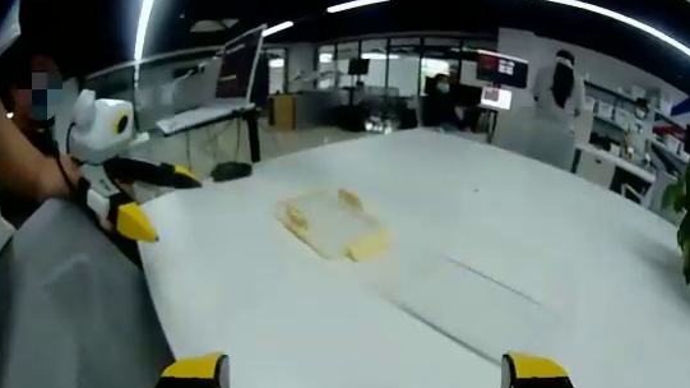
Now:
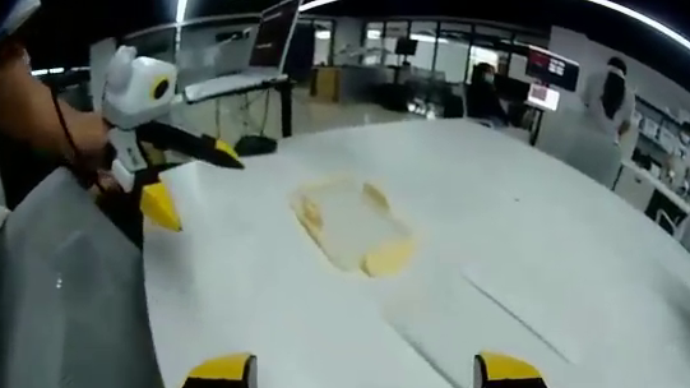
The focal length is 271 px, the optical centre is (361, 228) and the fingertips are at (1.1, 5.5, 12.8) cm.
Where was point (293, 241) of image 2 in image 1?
[280, 243]
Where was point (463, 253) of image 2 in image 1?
[435, 236]
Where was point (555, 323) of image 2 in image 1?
[533, 284]
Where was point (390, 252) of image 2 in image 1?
[368, 242]
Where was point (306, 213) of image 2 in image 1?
[291, 218]
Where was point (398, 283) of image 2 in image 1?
[381, 265]
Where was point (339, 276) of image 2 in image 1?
[327, 265]
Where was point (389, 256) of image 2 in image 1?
[367, 245]
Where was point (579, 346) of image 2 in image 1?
[560, 300]
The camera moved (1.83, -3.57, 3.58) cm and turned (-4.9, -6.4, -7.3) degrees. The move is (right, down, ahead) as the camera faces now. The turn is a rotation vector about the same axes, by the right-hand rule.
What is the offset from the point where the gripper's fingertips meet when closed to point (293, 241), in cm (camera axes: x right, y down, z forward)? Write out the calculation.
Same point in image 1: (280, 243)
Lens distortion: small
Corrected for the turn = (280, 243) rotated by (4.9, 6.4, 7.3) degrees = (312, 212)
Parallax in y = 212 - 241 = -29 px
Pixels from centre = 212 - 228 = -16 px
Depth = (focal length · move down - pixels from centre · move ahead) / parallax = (271 · (-3.57) - (-16) · 3.58) / (-29) = (-967.47 - (-57.28)) / (-29) = -910.19 / (-29) = 31.4 cm
Right of the camera ≈ -8.0 cm
Down from the camera ≈ 1.6 cm
Offset = (right, down, depth) - fingertips = (-8.0, 1.6, 31.4) - (1.1, 5.5, 12.8) = (-9.1, -3.9, 18.6) cm
Between the fingers? no
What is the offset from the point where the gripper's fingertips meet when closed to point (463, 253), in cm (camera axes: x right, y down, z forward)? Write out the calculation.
Same point in image 1: (435, 236)
Lens distortion: small
Corrected for the turn = (435, 236) rotated by (4.9, 6.4, 7.3) degrees = (468, 224)
Parallax in y = 224 - 253 = -29 px
Pixels from centre = 224 - 228 = -4 px
Depth = (focal length · move down - pixels from centre · move ahead) / parallax = (271 · (-3.57) - (-4) · 3.58) / (-29) = (-967.47 - (-14.32)) / (-29) = -953.15 / (-29) = 32.9 cm
Right of the camera ≈ 13.2 cm
Down from the camera ≈ 3.2 cm
Offset = (right, down, depth) - fingertips = (13.2, 3.2, 32.9) - (1.1, 5.5, 12.8) = (12.1, -2.3, 20.1) cm
Between the fingers? no
